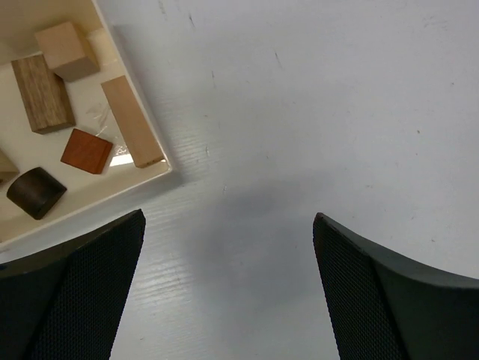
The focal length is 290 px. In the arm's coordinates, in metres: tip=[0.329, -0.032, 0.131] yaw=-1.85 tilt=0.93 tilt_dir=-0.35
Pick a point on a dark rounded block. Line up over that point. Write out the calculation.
Dark rounded block: pixel (36, 192)
Spot straight below the gripper: (219, 206)
Gap right in the picture ≈ -0.150 m
Gap up in the picture ≈ 0.010 m
Picture right, in the arm's axes = (cos(yaw), sin(yaw)) = (cos(-1.85), sin(-1.85)) = (-0.276, -0.961)
Picture up, in the arm's axes = (-sin(yaw), cos(yaw)) = (0.961, -0.276)
Move = gap right × picture right + gap up × picture up = -0.150 × (-0.276, -0.961) + 0.010 × (0.961, -0.276) = (0.051, 0.141) m
New position = tip + move = (0.329, -0.032) + (0.051, 0.141) = (0.380, 0.109) m
Distance to move = √(0.051² + 0.141²) = 0.150 m
Already lined up (within 0.02 m)? 0.150 ≥ 0.02, so no
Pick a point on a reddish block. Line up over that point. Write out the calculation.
Reddish block: pixel (87, 150)
Spot straight below the gripper: (219, 206)
Gap right in the picture ≈ -0.112 m
Gap up in the picture ≈ 0.046 m
Picture right, in the arm's axes = (cos(yaw), sin(yaw)) = (cos(-1.85), sin(-1.85)) = (-0.276, -0.961)
Picture up, in the arm's axes = (-sin(yaw), cos(yaw)) = (0.961, -0.276)
Move = gap right × picture right + gap up × picture up = -0.112 × (-0.276, -0.961) + 0.046 × (0.961, -0.276) = (0.075, 0.095) m
New position = tip + move = (0.329, -0.032) + (0.075, 0.095) = (0.404, 0.063) m
Distance to move = √(0.075² + 0.095²) = 0.121 m
Already lined up (within 0.02 m)? 0.121 ≥ 0.02, so no
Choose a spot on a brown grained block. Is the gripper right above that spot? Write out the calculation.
Brown grained block: pixel (43, 92)
Spot straight below the gripper: (219, 206)
Gap right in the picture ≈ -0.146 m
Gap up in the picture ≈ 0.091 m
Picture right, in the arm's axes = (cos(yaw), sin(yaw)) = (cos(-1.85), sin(-1.85)) = (-0.276, -0.961)
Picture up, in the arm's axes = (-sin(yaw), cos(yaw)) = (0.961, -0.276)
Move = gap right × picture right + gap up × picture up = -0.146 × (-0.276, -0.961) + 0.091 × (0.961, -0.276) = (0.128, 0.115) m
New position = tip + move = (0.329, -0.032) + (0.128, 0.115) = (0.457, 0.083) m
Distance to move = √(0.128² + 0.115²) = 0.172 m
Lined up (within 0.02 m)? 0.172 ≥ 0.02, so no
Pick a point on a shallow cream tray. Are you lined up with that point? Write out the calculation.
Shallow cream tray: pixel (159, 169)
Spot straight below the gripper: (219, 206)
Gap right in the picture ≈ -0.055 m
Gap up in the picture ≈ 0.033 m
Picture right, in the arm's axes = (cos(yaw), sin(yaw)) = (cos(-1.85), sin(-1.85)) = (-0.276, -0.961)
Picture up, in the arm's axes = (-sin(yaw), cos(yaw)) = (0.961, -0.276)
Move = gap right × picture right + gap up × picture up = -0.055 × (-0.276, -0.961) + 0.033 × (0.961, -0.276) = (0.047, 0.044) m
New position = tip + move = (0.329, -0.032) + (0.047, 0.044) = (0.376, 0.012) m
Distance to move = √(0.047² + 0.044²) = 0.064 m
Lined up (within 0.02 m)? 0.064 ≥ 0.02, so no
